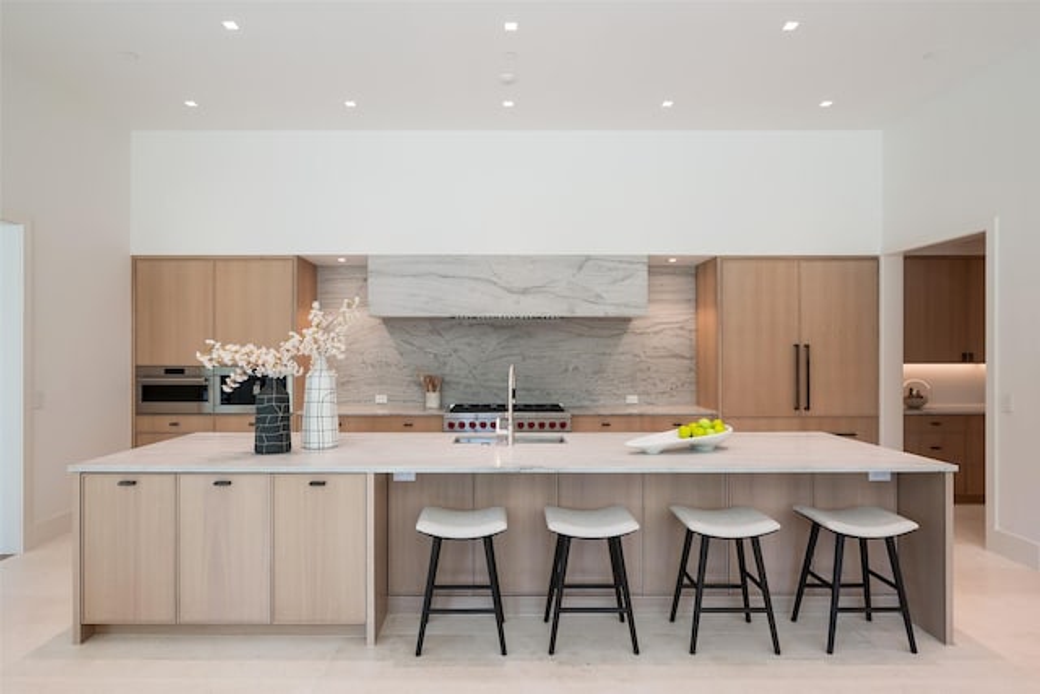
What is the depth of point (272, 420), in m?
3.057
